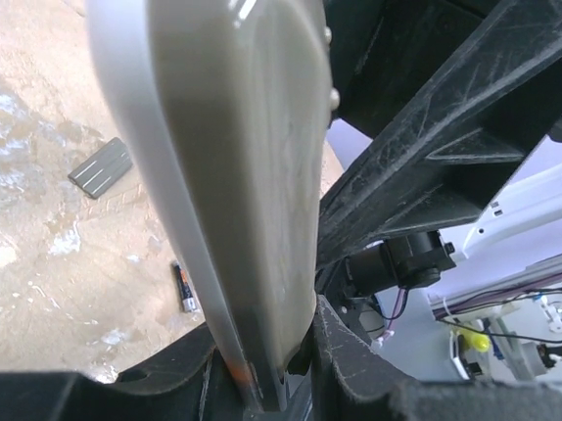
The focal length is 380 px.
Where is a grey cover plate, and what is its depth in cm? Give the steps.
Position in the image: (104, 168)
Endpoints: (92, 155), (114, 181)
Span in pixels = √((114 − 92)² + (181 − 155)²) = 34 px
True span ≈ 2.4 cm
Distance = focal length × true span / span in pixels = 380 × 2.4 / 34 = 26.8 cm
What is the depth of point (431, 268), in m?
0.46
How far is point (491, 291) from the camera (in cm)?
77.9
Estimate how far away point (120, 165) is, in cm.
30.5
